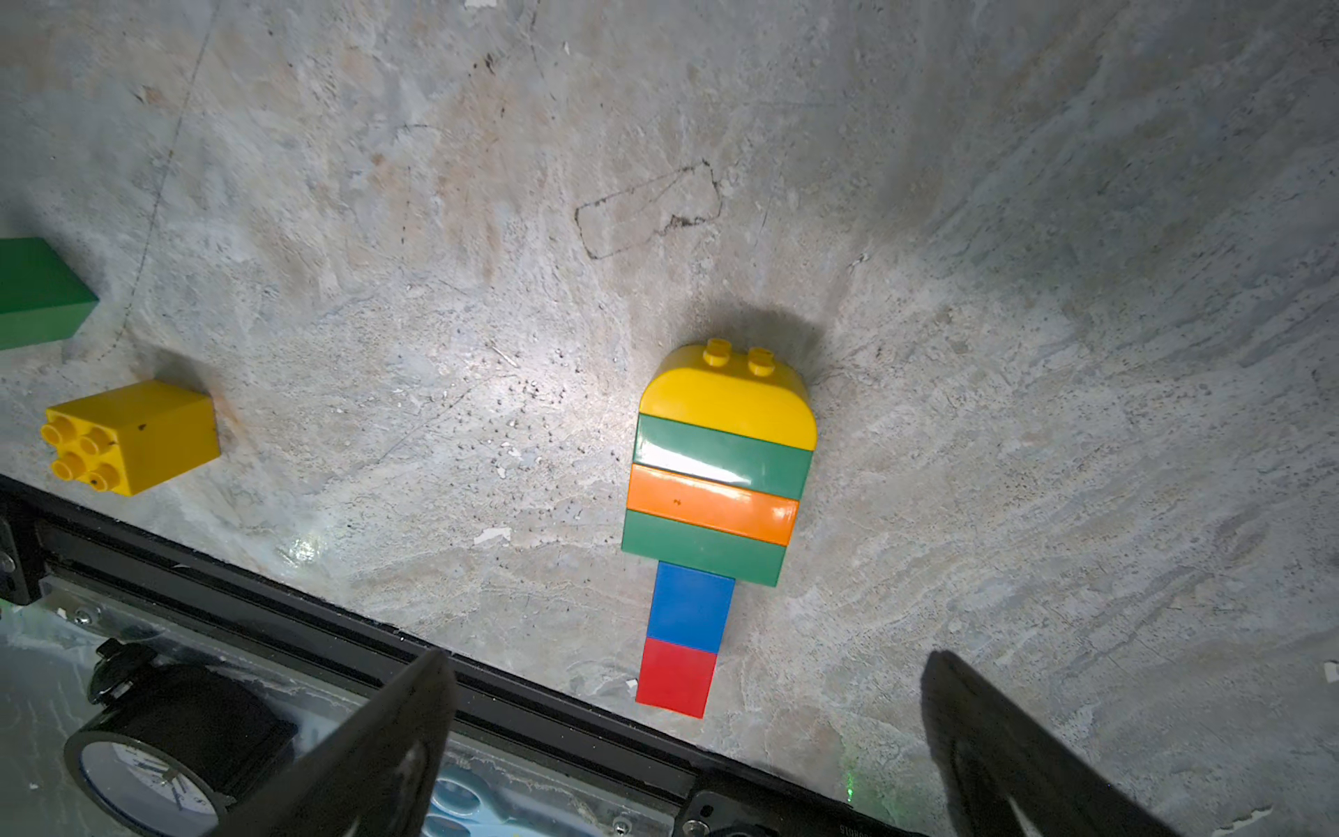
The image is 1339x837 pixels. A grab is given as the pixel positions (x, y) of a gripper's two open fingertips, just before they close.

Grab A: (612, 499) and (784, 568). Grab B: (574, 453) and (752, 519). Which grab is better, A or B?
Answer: A

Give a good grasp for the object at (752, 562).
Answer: [[609, 506], [799, 549]]

